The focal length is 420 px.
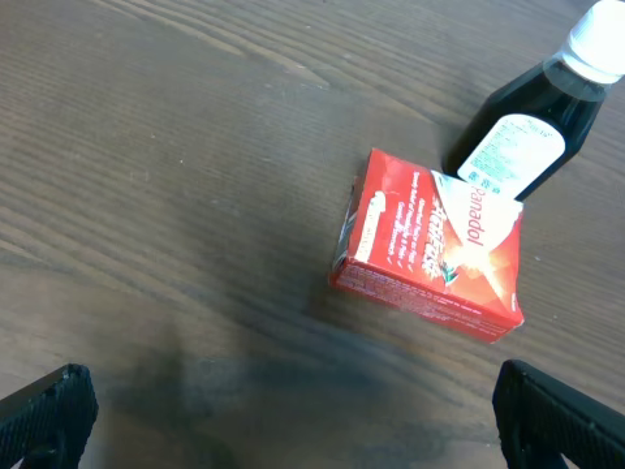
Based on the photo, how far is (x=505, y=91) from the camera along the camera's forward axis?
22.0 cm

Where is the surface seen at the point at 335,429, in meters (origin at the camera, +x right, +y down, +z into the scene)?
(0.009, 0.083, 0.181)

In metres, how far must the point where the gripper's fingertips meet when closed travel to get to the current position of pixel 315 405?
0.098

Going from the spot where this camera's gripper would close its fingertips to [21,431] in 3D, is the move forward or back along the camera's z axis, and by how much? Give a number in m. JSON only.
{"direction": "back", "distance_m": 0.024}

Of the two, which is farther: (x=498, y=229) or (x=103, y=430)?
(x=498, y=229)

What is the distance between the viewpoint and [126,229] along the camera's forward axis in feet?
0.665

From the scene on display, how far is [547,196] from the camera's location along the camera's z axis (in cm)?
28.5

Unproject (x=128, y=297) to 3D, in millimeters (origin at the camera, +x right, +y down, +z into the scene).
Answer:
(-84, 29, 187)

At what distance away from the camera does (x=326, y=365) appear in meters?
0.194

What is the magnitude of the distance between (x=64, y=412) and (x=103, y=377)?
0.308ft

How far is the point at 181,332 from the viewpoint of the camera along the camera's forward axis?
7.28 inches

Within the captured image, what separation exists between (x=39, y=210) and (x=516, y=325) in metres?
0.231

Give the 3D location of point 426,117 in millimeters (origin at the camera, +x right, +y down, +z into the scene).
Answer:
(78, -80, 297)

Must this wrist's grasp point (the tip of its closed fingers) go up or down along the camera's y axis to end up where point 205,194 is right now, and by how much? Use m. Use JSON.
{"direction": "up", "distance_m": 0.055}

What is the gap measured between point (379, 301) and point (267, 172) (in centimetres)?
9.5

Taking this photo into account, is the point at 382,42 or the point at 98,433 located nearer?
the point at 98,433

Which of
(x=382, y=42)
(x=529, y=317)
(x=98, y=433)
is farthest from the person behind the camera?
(x=382, y=42)

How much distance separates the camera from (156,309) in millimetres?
187

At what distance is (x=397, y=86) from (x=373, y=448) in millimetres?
236

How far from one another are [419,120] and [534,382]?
0.241 metres

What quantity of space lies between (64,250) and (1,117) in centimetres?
9.3

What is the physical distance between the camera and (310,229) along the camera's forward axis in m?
0.228

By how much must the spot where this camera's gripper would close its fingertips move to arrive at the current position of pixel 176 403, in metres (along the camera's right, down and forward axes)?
(-0.049, 0.036, 0.076)

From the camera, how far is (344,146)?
0.868ft

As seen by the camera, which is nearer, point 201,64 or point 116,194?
point 116,194

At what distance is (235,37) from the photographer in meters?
0.294

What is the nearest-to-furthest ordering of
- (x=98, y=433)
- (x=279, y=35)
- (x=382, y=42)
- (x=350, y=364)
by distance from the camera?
(x=98, y=433) → (x=350, y=364) → (x=279, y=35) → (x=382, y=42)
